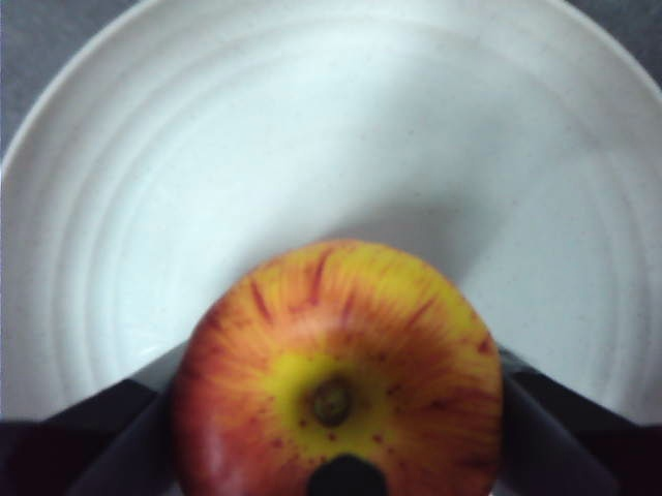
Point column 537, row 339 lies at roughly 15 cm from the camera.
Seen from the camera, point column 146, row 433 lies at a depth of 10 cm.
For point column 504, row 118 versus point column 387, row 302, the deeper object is point column 504, row 118.
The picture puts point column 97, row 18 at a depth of 14 cm.
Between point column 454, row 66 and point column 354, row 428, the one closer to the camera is point column 354, row 428.
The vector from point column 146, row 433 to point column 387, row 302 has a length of 6 cm.
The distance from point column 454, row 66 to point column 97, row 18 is 11 cm.
